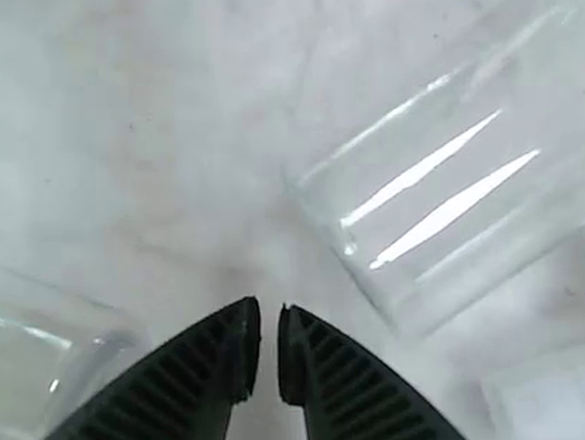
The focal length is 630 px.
[request] What is the distance between the camera and the spot at (51, 54), in centimetres?
[reply] 17.3 cm
[request] what depth is the spot at (396, 251) at
(Unit: centimetres)
[reply] 15.2 cm
[request] Let me know whether the spot at (567, 168) is farther from the camera than 7 cm.
[reply] Yep
[request] Along the viewing direction, how far away is the spot at (389, 209), in centimetres?
[reply] 15.3 cm
